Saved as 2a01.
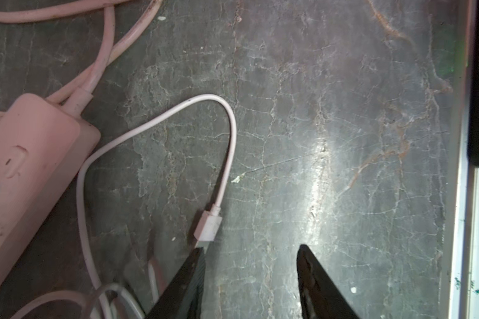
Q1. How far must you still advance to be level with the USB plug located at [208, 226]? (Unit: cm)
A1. 5 cm

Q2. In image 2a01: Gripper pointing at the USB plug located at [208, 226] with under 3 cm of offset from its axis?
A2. No

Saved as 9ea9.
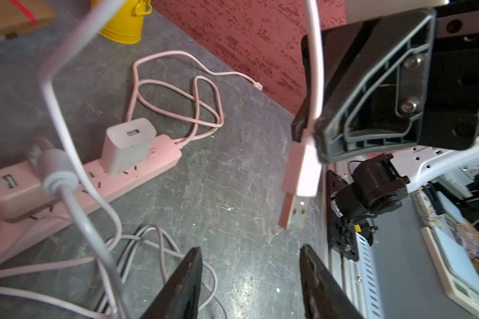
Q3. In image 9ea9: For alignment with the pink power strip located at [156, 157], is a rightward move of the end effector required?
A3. No

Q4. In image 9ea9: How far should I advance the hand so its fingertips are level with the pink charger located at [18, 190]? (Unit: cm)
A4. 6 cm

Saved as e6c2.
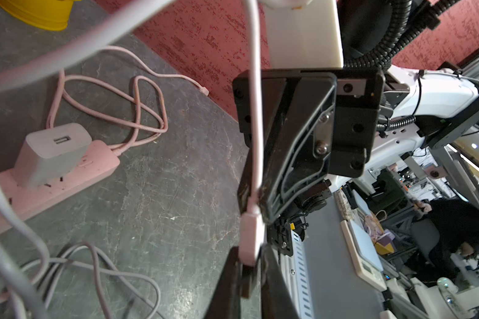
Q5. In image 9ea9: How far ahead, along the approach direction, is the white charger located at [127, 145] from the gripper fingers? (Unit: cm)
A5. 13 cm

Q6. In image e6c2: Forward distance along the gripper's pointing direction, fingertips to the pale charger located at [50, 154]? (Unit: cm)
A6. 10 cm

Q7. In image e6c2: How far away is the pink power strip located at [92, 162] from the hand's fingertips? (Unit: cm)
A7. 26 cm

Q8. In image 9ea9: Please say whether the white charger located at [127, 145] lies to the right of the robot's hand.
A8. No

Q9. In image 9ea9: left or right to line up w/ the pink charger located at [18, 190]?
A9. Left

